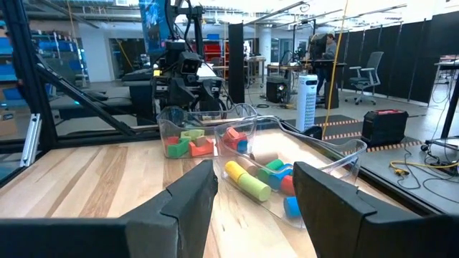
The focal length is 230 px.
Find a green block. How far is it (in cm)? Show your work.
Position in the image: (177, 150)
Edge pixels: (168, 155), (188, 143)
Span in the image = √((188 − 168)² + (155 − 143)²) = 23 px
True span ≈ 6.0 cm
Depth = focal length × true span / span in the image = 230 × 6.0 / 23 = 60.0 cm
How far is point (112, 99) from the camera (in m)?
1.136
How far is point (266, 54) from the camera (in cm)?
527.6
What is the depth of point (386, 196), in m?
0.424
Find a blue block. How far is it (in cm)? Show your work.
Position in the image: (290, 203)
Edge pixels: (288, 197), (294, 217)
Span in the image = √((294 − 288)² + (217 − 197)²) = 21 px
True span ≈ 3.1 cm
Depth = focal length × true span / span in the image = 230 × 3.1 / 21 = 34.0 cm
